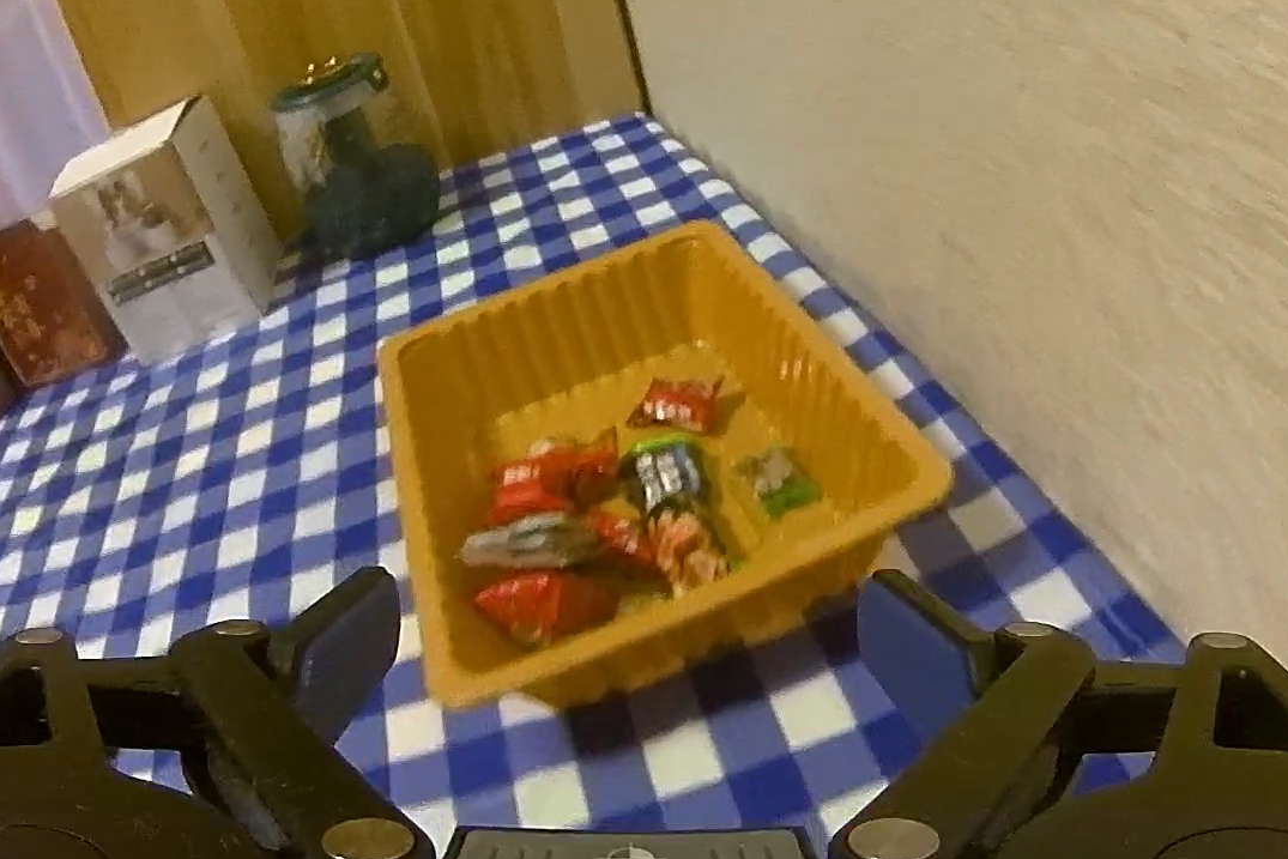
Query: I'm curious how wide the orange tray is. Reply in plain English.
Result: About 21.7cm.
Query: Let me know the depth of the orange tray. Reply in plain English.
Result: Somewhere near 53.8cm.
